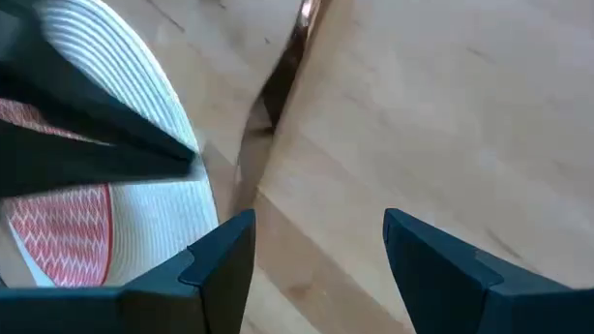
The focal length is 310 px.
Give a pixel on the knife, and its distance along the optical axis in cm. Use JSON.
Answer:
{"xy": [293, 53], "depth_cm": 15.4}

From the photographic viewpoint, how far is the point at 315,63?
14.9 centimetres

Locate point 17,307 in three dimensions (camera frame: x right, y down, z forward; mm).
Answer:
(-30, 15, 33)

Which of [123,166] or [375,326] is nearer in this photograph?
[123,166]

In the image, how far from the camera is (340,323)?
0.172m

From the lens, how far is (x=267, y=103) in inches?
6.57

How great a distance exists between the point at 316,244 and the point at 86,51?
0.704 feet

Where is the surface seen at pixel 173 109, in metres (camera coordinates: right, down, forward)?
(-0.079, -0.036, 0.201)

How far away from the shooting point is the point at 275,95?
6.44 inches

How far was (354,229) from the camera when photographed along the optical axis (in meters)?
0.156

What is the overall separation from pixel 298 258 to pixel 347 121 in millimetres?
81

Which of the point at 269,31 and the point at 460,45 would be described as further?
the point at 269,31

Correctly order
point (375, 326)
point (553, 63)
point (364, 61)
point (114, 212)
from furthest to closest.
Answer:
point (114, 212), point (375, 326), point (364, 61), point (553, 63)

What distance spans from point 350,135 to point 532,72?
71 millimetres

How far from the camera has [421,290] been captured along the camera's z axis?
0.082 metres

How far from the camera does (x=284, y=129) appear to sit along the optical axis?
165mm

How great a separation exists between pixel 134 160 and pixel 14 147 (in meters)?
0.035

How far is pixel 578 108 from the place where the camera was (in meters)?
0.106
